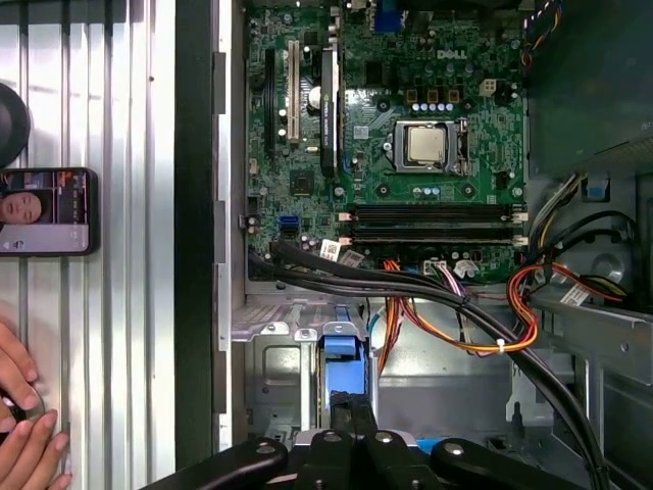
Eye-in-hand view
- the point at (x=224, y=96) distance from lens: 8.0in
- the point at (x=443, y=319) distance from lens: 14.5in
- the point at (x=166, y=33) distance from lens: 14.7in
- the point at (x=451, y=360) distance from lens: 14.5in
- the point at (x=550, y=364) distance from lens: 12.1in
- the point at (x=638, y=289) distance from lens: 13.8in
